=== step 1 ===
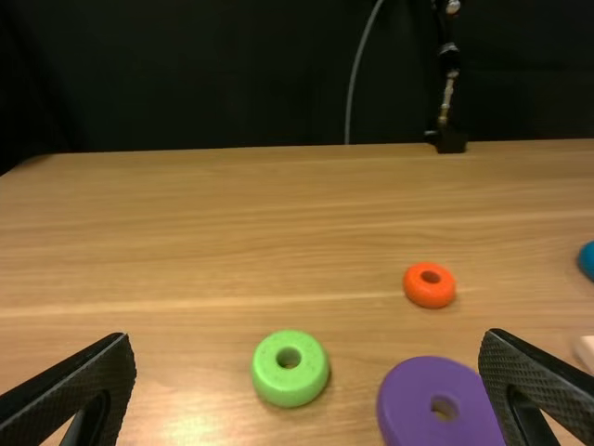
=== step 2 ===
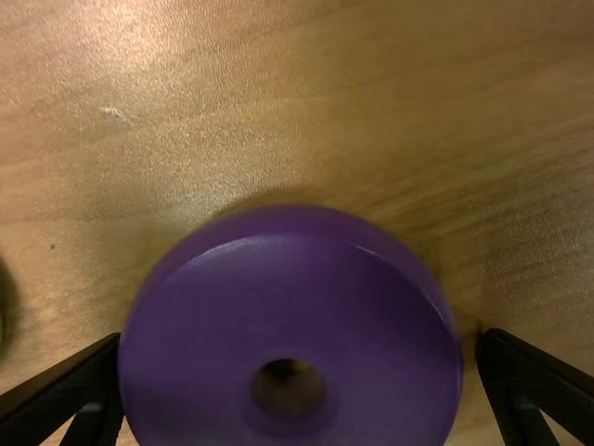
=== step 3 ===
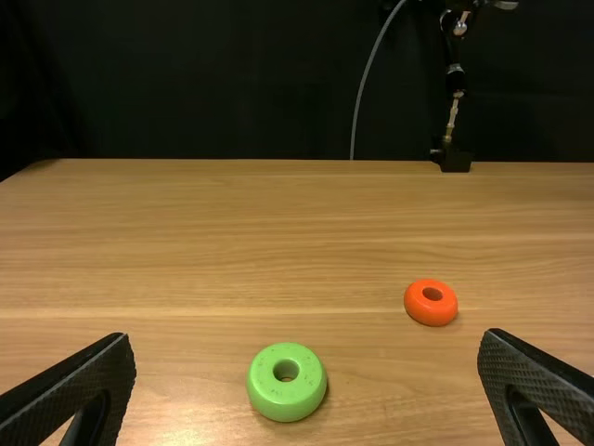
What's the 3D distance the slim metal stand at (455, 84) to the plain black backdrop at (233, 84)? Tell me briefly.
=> Around 370 millimeters, point to point.
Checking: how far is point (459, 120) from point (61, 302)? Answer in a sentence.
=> They're about 695 millimeters apart.
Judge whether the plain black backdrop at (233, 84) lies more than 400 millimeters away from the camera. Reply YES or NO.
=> YES
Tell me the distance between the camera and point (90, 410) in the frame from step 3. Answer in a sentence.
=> Point (90, 410) in the frame from step 3 sits about 67 millimeters away.
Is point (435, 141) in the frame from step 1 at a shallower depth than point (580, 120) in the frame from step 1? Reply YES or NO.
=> YES
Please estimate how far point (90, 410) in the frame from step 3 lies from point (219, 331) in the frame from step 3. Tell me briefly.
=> Somewhere around 230 millimeters.
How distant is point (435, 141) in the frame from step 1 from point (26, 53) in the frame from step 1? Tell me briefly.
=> Roughly 689 millimeters in a straight line.
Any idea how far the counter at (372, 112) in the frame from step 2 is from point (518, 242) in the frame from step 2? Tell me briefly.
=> About 48 millimeters apart.
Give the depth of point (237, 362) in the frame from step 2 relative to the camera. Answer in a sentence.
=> It's roughly 74 millimeters from the lens.
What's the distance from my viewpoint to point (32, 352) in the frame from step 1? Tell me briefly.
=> Maybe 268 millimeters.
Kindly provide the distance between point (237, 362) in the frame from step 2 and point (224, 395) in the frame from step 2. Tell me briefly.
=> approx 8 millimeters
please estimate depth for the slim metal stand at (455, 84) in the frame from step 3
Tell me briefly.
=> 568 millimeters, roughly.
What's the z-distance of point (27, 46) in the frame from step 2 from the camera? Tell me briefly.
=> Estimated at 78 millimeters.
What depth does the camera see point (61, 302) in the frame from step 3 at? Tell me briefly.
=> Roughly 312 millimeters.
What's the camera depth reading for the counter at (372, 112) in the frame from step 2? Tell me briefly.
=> Maybe 81 millimeters.
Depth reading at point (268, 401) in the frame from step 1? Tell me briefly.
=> Estimated at 235 millimeters.
